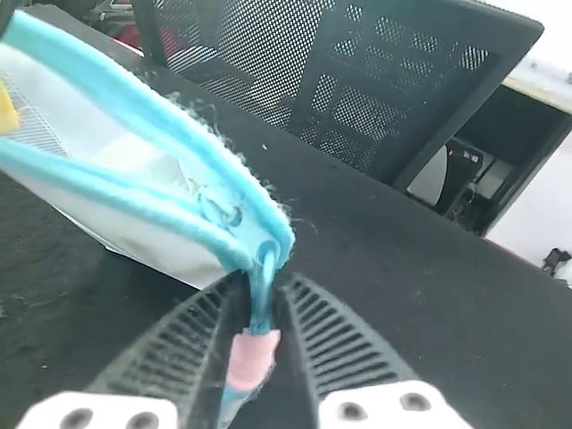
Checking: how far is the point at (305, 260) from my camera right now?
That's 0.329 m.

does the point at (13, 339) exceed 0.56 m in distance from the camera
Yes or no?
no

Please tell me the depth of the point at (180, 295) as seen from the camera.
Maybe 0.279 m.

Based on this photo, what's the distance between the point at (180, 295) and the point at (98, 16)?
Straight line: 1.420 m.

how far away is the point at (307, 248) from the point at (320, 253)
Around 0.011 m, point to point.

